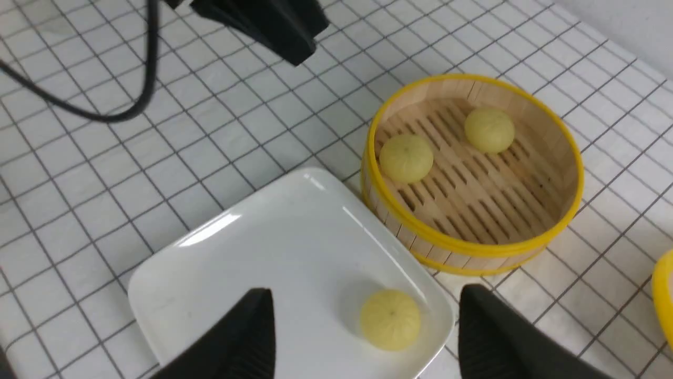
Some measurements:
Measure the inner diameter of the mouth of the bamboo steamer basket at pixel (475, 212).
216 mm
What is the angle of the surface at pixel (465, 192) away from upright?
90 degrees
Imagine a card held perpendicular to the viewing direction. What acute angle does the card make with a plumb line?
57 degrees
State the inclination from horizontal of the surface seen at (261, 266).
1 degree
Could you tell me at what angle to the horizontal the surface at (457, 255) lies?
88 degrees
